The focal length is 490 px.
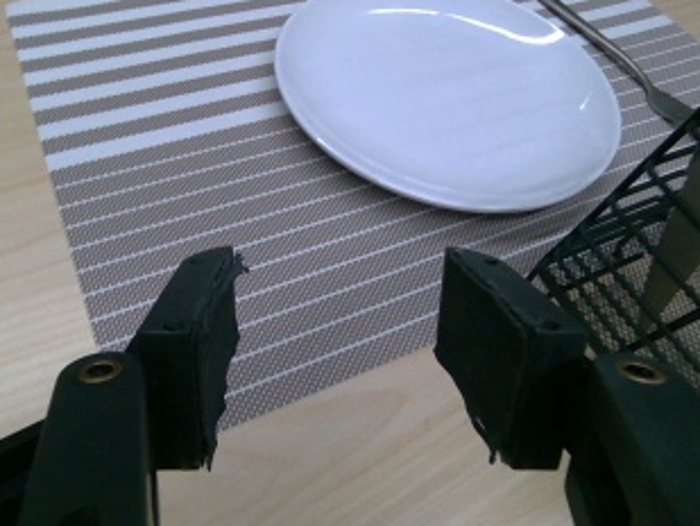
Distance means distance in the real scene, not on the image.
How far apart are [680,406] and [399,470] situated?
139 millimetres

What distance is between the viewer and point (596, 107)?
0.303 metres

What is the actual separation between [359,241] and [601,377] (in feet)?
0.571

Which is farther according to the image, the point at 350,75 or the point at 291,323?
the point at 350,75

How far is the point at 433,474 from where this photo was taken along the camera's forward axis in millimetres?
191

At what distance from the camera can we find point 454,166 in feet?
0.888

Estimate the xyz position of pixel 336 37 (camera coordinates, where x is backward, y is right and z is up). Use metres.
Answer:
(-0.310, -0.009, 0.142)

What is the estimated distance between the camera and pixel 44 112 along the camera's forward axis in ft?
0.821

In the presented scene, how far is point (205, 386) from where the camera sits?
0.076 m

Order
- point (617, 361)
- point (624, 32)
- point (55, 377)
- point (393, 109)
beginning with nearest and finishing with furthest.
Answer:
point (617, 361) < point (55, 377) < point (393, 109) < point (624, 32)

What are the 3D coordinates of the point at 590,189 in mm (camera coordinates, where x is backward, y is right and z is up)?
(-285, 131, 41)

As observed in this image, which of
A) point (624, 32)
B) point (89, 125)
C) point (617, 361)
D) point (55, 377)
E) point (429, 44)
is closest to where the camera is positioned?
point (617, 361)

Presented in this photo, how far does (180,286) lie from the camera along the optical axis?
8.5cm

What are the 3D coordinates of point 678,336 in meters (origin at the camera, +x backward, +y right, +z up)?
(-0.244, 0.151, -0.034)

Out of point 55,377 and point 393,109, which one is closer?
point 55,377

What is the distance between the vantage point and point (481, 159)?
27.7 cm

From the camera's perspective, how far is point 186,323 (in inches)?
2.91

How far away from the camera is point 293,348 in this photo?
8.13 inches

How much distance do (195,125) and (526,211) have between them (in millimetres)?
183

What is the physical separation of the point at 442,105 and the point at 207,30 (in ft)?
0.514

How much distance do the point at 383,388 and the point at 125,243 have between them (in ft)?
0.434

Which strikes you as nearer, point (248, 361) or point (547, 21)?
point (248, 361)

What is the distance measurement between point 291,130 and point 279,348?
0.128 meters
